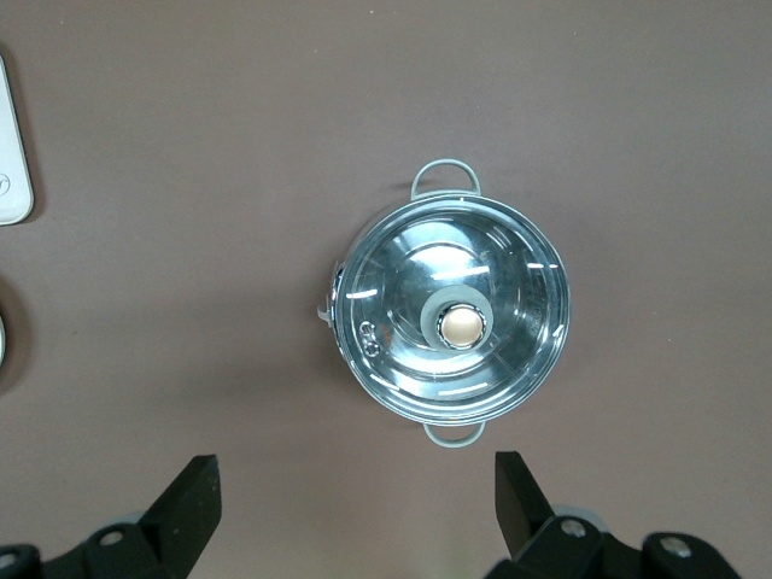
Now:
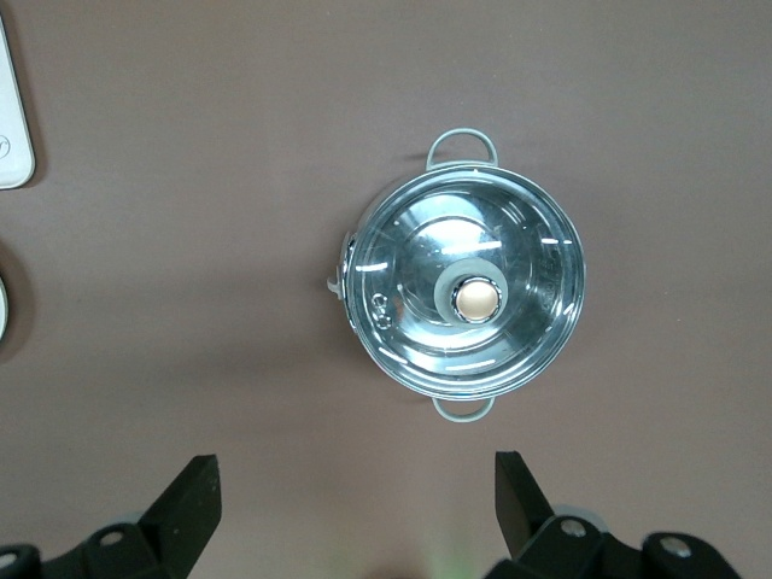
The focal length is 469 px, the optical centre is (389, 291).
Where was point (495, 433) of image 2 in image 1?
[489, 457]
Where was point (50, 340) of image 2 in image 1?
[46, 372]
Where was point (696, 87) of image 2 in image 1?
[674, 113]
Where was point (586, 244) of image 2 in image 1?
[573, 267]
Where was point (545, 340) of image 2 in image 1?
[534, 364]
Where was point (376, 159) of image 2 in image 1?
[365, 189]
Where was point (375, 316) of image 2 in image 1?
[364, 344]
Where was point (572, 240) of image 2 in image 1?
[557, 264]
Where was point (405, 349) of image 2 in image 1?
[395, 374]
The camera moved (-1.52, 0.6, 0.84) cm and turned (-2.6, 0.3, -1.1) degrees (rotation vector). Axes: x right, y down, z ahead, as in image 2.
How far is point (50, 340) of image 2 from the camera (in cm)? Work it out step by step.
Match in image 1: (46, 372)
Lens distortion: small
Without the rotation = (46, 372) rotated by (2.6, -0.3, 1.1) degrees = (43, 344)
Shift in x = 43 - 50 = -7 px, too small to triangulate
Estimated depth ≈ 60.2 cm
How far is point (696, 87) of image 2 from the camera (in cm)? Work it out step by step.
Match in image 1: (674, 113)
Lens distortion: small
Without the rotation = (674, 113) rotated by (2.6, -0.3, 1.1) degrees = (679, 94)
Shift in x = 679 - 696 = -17 px
Pixels from centre = 679 - 389 = 290 px
Depth = (focal length * move right - pixels from centre * move ahead) / shift = (469 * (-1.52) - 290 * 0.84) / (-17) = (-712.88 - 243.6) / (-17) = -956.48 / (-17) = 56.3 cm
